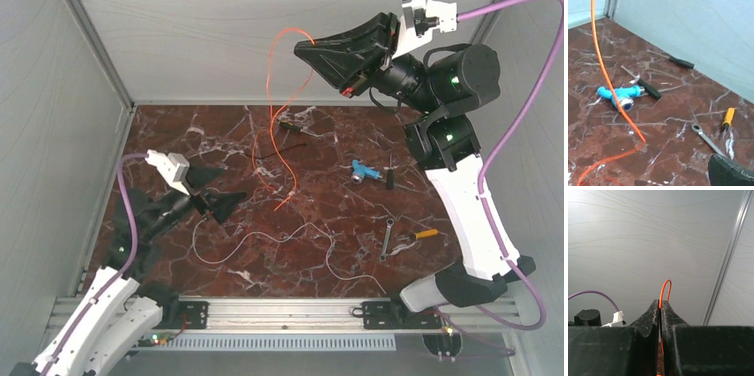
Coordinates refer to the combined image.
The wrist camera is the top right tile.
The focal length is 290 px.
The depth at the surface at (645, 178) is 51.1cm.
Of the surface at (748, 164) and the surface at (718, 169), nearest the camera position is the surface at (718, 169).
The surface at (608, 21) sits 95.0cm from the camera.
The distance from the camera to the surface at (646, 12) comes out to 95.1cm.
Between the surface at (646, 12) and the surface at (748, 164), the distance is 57.2cm.
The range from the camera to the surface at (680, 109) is 70.1cm.
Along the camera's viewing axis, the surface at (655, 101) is 69.4cm out.
